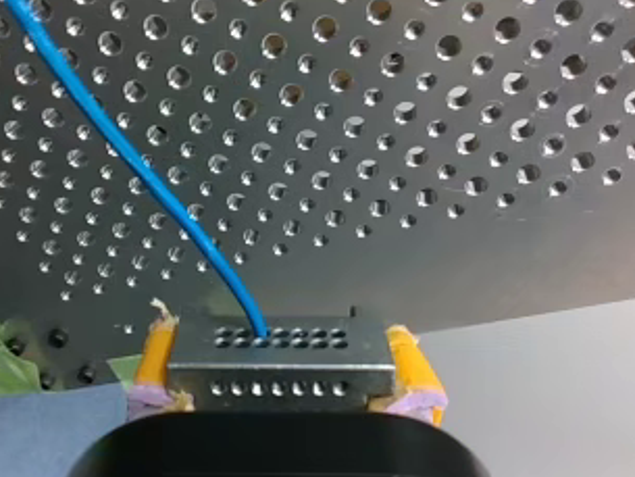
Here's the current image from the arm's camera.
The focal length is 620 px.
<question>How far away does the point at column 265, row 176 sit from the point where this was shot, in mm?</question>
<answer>269</answer>
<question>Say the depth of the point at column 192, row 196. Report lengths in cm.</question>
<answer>27.8</answer>
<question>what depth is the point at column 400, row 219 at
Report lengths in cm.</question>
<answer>27.8</answer>
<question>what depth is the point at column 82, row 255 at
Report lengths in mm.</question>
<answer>304</answer>
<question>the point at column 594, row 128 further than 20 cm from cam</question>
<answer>yes</answer>
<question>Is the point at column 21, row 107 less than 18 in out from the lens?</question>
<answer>yes</answer>
